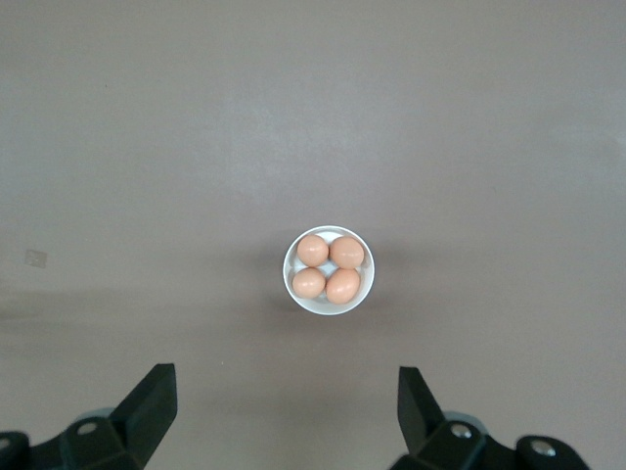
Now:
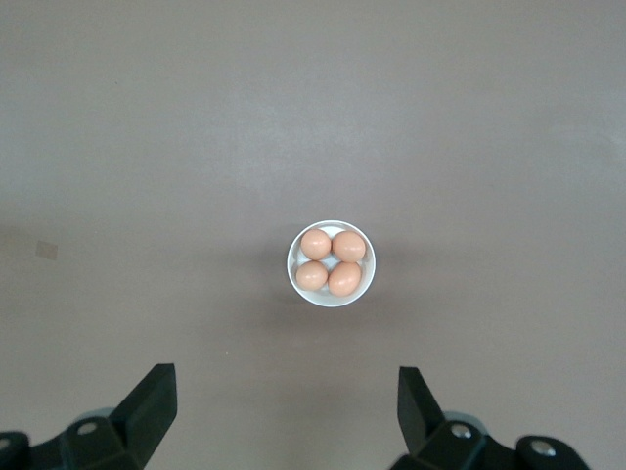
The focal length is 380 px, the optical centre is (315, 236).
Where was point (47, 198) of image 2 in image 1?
[36, 205]
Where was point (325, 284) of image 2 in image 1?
[322, 291]
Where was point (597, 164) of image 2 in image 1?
[601, 165]
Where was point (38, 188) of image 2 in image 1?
[27, 195]
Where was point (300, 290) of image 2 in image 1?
[297, 298]
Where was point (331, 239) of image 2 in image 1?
[328, 245]
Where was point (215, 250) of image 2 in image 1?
[210, 256]
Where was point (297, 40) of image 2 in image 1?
[292, 40]
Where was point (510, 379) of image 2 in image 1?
[513, 386]
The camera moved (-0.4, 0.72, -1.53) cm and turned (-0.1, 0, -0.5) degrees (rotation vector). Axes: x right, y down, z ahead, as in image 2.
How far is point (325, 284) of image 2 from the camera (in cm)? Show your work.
Match in image 1: (322, 291)
Lens distortion: small
Corrected for the turn = (322, 291) rotated by (0.1, 0, 0.5) degrees = (322, 290)
Shift in y = 290 - 284 = 6 px, too small to triangulate
Depth ≈ 53.8 cm
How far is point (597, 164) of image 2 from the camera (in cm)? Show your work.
Match in image 1: (601, 165)
Lens distortion: small
Corrected for the turn = (601, 165) rotated by (0.1, 0, 0.5) degrees = (602, 167)
Shift in x = 602 - 597 = 5 px, too small to triangulate
Depth ≈ 55.5 cm
